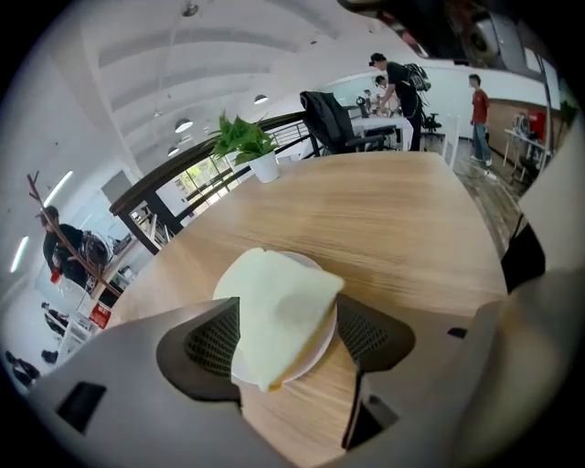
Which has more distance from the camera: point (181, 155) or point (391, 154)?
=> point (181, 155)
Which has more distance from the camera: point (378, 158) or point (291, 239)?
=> point (378, 158)
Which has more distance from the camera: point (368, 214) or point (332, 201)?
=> point (332, 201)
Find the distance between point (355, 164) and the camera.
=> 0.386 m
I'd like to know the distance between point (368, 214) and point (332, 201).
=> 0.083 m
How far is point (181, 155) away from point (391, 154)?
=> 0.878 m
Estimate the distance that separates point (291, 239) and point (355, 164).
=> 0.340 m
